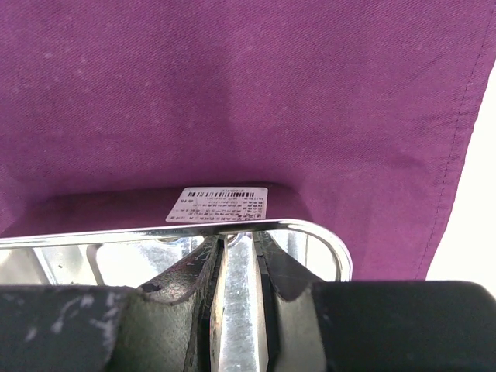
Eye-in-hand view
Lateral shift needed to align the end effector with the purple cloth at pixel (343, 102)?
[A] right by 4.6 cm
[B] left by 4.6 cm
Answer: A
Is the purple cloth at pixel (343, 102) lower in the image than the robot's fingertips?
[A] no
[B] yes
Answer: A
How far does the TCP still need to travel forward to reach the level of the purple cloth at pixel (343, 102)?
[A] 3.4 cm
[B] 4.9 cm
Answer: A
